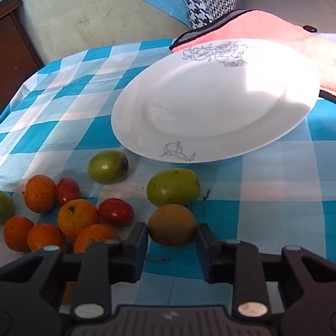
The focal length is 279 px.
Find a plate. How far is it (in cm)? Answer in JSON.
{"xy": [214, 104], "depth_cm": 25.5}
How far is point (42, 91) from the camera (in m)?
0.436
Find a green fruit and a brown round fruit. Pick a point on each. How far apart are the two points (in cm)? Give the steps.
Green fruit: pixel (172, 186), depth: about 17.9 cm
Brown round fruit: pixel (172, 224), depth: about 16.0 cm
Difference in the image plane: about 2.1 cm
Depth difference = 17.9 - 16.0 = 1.9 cm
Straight-line distance = sqrt(difference in the image plane^2 + depth difference^2) = sqrt(2.1^2 + 1.9^2) = 2.8 cm
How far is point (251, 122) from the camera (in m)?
0.219
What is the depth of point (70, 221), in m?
0.180
